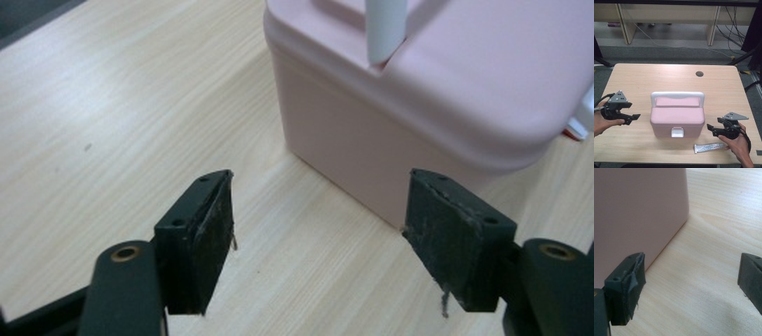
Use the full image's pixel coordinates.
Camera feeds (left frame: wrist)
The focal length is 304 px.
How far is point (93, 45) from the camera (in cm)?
35.3
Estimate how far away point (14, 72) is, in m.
0.337
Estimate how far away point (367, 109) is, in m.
0.169
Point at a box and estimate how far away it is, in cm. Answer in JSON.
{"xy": [420, 105], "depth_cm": 14.6}
